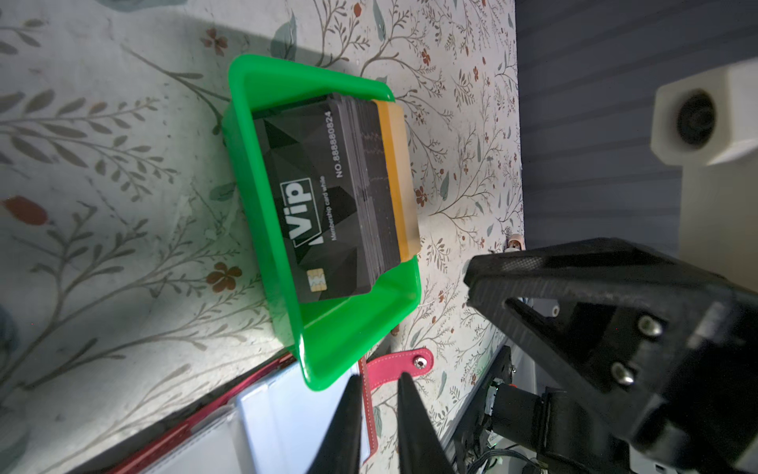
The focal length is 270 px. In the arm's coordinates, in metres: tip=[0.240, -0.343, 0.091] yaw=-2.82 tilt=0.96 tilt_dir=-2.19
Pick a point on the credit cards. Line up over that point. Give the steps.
Credit cards: pixel (324, 196)
Where the gripper would land: (309, 360)
Gap right in the picture ≈ 0.007 m
Gap up in the picture ≈ 0.071 m
Picture right, in the arm's axes = (cos(yaw), sin(yaw)) = (cos(-2.82), sin(-2.82)) = (-0.949, -0.316)
Picture up, in the arm's axes = (-sin(yaw), cos(yaw)) = (0.316, -0.949)
Move = gap right × picture right + gap up × picture up = 0.007 × (-0.949, -0.316) + 0.071 × (0.316, -0.949) = (0.016, -0.070) m
New position = tip + move = (0.240, -0.343) + (0.016, -0.070) = (0.256, -0.413) m
Length of the move = √(0.016² + (-0.070)²) = 0.072 m
Lined up before the move (within 0.02 m)? 0.072 ≥ 0.02, so no
